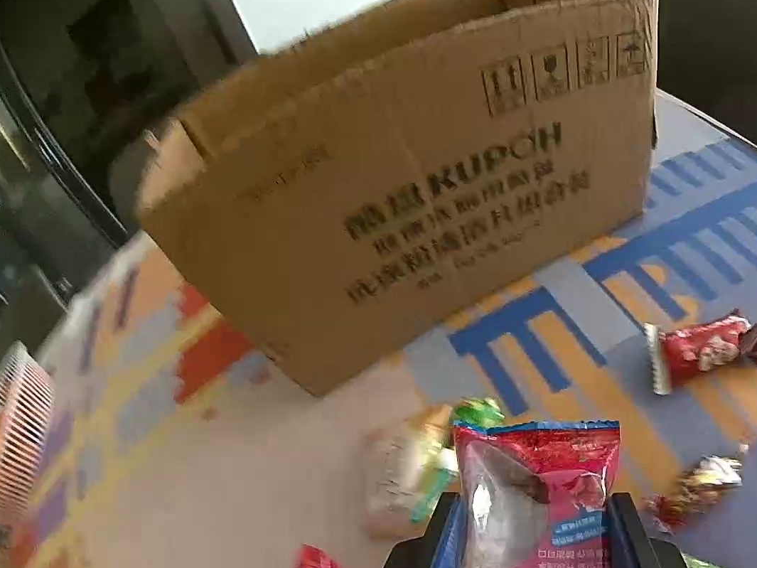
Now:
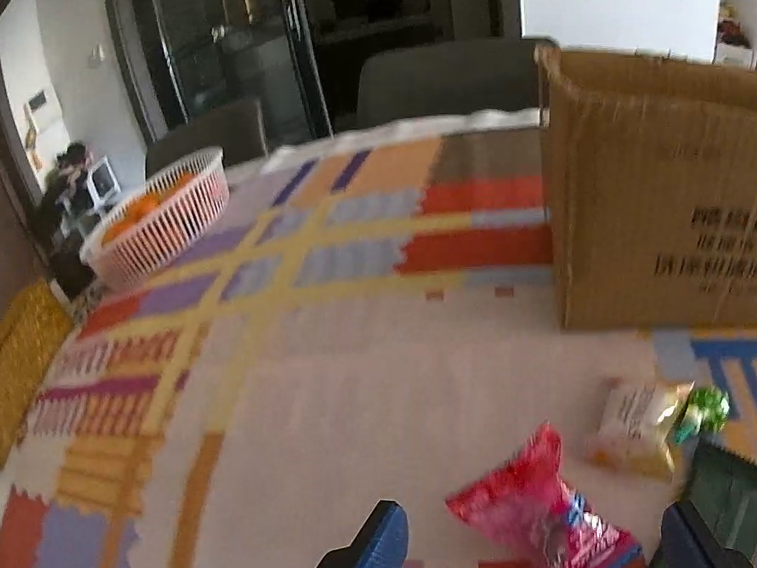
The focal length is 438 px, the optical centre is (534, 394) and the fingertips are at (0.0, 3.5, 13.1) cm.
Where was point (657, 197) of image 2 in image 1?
[291, 239]
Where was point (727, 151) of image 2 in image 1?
[331, 141]
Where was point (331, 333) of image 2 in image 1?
[155, 496]
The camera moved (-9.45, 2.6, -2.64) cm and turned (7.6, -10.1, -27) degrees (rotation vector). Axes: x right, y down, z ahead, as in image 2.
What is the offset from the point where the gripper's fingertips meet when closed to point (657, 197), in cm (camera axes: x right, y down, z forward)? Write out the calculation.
In image 1: (291, 239)
Lens distortion: too large to triangulate
Estimated depth ≈ 19.1 cm
Right of the camera ≈ 6.0 cm
Down from the camera ≈ -9.6 cm
From the fingertips = (right, down, depth) - fingertips = (6.0, -9.6, 19.1) - (0.0, 3.5, 13.1) = (6.0, -13.1, 6.0) cm
Between the fingers? no
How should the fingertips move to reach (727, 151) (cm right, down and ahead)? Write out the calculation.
In image 1: (331, 141)
Lens distortion: too large to triangulate
Estimated depth ≈ 16.7 cm
Right of the camera ≈ 9.0 cm
Down from the camera ≈ -11.4 cm
From the fingertips = (right, down, depth) - fingertips = (9.0, -11.4, 16.7) - (0.0, 3.5, 13.1) = (9.0, -14.9, 3.6) cm
Between the fingers? no
